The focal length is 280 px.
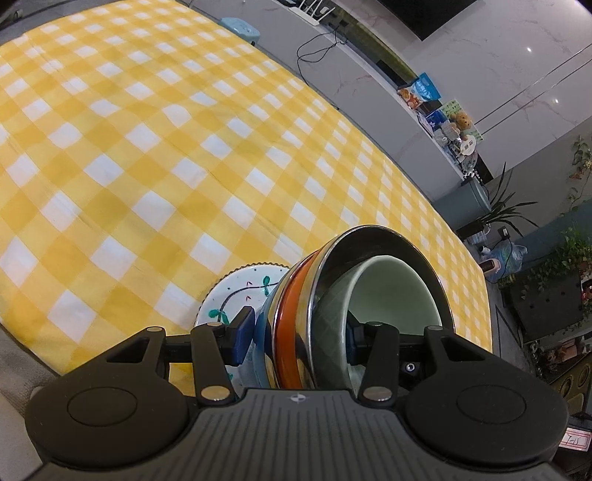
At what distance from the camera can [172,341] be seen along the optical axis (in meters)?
0.089

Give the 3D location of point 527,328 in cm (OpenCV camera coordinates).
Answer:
(261.7, 92.3, 221.6)

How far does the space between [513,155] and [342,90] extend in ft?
4.291

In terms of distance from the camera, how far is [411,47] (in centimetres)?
123.1

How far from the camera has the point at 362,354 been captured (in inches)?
4.09

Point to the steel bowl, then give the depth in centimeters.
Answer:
(370,239), 15.1 centimeters

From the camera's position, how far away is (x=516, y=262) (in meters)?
1.785

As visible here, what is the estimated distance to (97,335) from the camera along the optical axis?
0.136 meters

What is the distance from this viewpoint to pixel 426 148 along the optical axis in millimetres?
1471

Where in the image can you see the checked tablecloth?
(147,165)

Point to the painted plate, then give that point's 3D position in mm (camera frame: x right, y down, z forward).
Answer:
(237, 292), at (-43, 33, 196)

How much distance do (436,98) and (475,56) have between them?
1.387 ft

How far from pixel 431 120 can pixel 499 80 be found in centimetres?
59.0

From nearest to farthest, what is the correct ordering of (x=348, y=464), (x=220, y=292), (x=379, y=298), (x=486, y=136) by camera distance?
(x=348, y=464) → (x=379, y=298) → (x=220, y=292) → (x=486, y=136)

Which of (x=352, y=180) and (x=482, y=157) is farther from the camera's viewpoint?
(x=482, y=157)

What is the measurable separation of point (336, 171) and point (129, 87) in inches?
11.54

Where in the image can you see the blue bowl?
[264,326]

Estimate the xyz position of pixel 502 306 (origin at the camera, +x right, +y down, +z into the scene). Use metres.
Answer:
(2.026, 0.585, 2.123)

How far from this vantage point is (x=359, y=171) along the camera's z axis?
423 mm

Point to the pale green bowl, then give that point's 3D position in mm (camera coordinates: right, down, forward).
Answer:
[392, 296], at (59, 30, 162)

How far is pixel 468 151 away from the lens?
1505 millimetres
